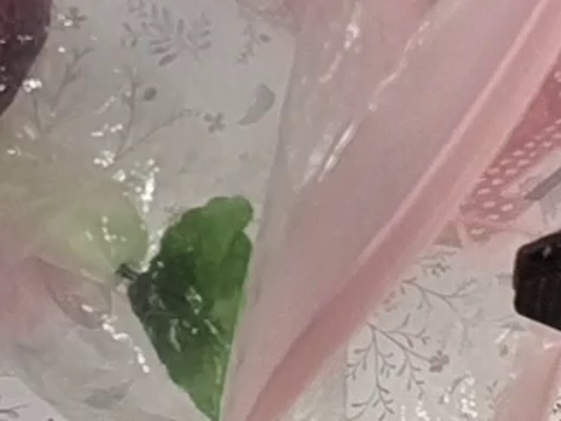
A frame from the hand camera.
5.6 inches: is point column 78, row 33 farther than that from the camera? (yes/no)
Yes

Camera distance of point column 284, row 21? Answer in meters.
Roughly 0.319 meters

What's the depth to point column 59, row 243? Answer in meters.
Roughly 0.259 meters

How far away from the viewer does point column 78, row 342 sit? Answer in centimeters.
Roughly 27.2 centimeters

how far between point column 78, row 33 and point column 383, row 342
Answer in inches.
Roughly 10.2 inches

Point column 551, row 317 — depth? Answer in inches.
Roughly 5.5 inches

